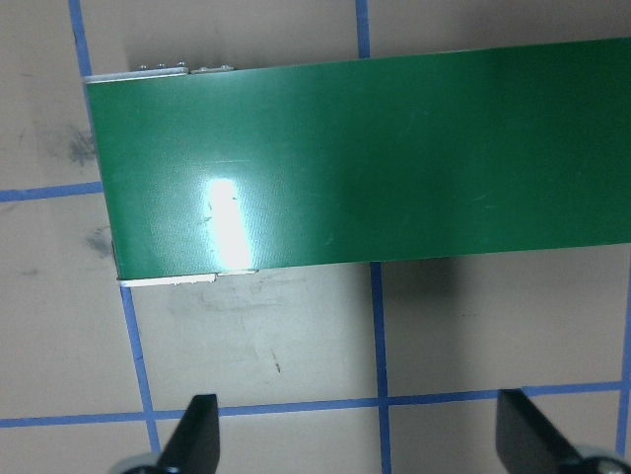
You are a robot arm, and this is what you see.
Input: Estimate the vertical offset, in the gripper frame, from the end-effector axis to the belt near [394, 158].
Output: up by 9.8cm
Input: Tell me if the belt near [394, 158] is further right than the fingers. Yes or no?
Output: yes
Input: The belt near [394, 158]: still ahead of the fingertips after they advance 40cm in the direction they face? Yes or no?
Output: no
